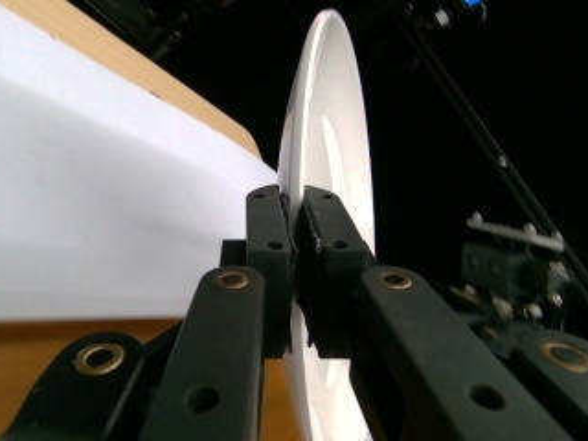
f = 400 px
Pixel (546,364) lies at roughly 6 centimeters from the camera.
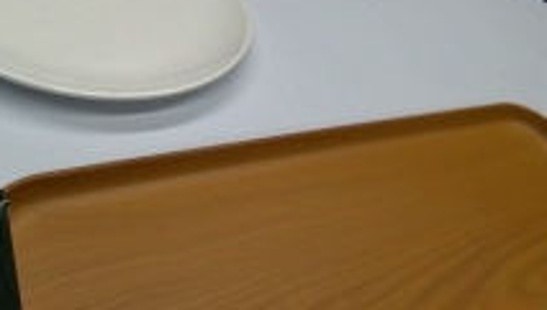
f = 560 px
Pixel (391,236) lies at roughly 29 centimeters from the camera.
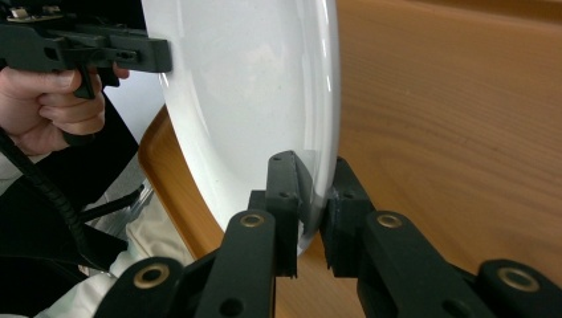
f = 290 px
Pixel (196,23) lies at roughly 18 centimeters from the camera.
